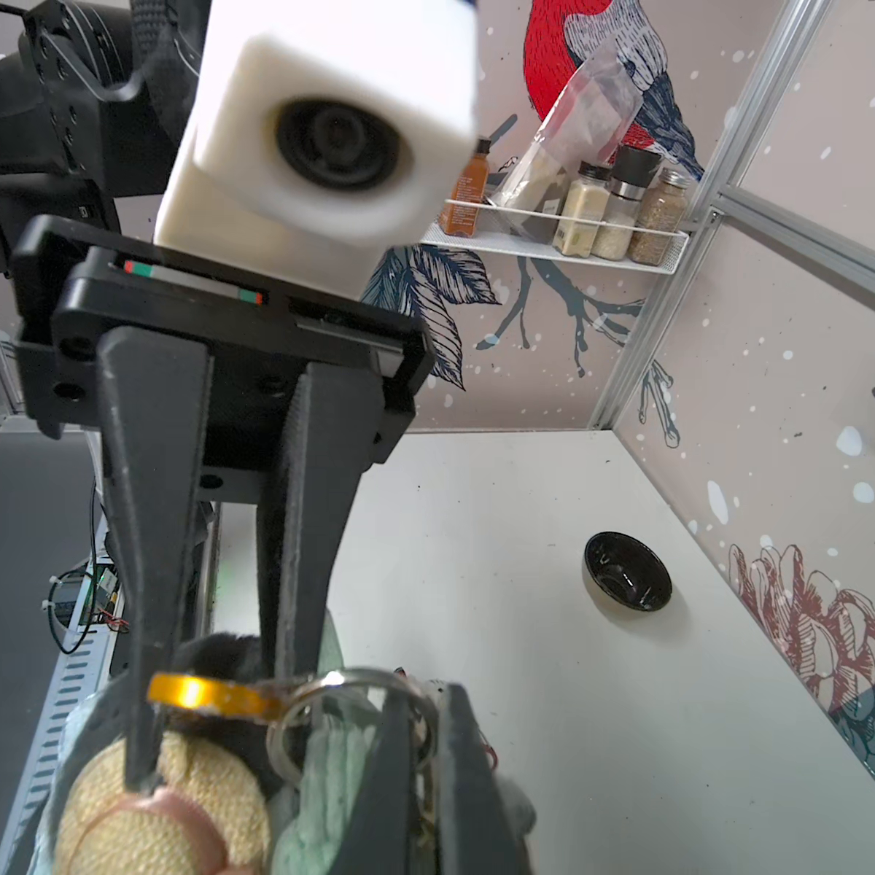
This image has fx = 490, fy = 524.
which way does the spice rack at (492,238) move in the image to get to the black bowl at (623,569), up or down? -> down
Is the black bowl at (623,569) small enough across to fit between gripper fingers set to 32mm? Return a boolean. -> False
